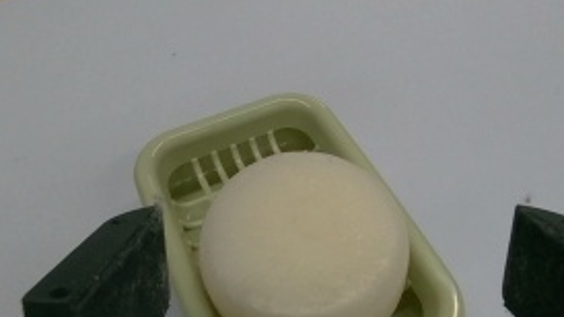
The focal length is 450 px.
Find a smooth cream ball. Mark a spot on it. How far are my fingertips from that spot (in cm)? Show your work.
Where the fingertips would meet: pixel (326, 235), depth ≈ 11.4 cm
Smooth cream ball: pixel (305, 237), depth ≈ 13.6 cm
Ahead = object depth − fingertip depth = 13.6 − 11.4 = 2.2 cm
Right of the fingertips ≈ -0.4 cm
Down from the fingertips ≈ 0.2 cm
Distance = √(ahead² + right² + down²) = √(2.2² + (-0.4)² + 0.2²) = 2.2 cm
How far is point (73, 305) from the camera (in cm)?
6.5
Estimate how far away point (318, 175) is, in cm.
15.0
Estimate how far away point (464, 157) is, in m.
0.217
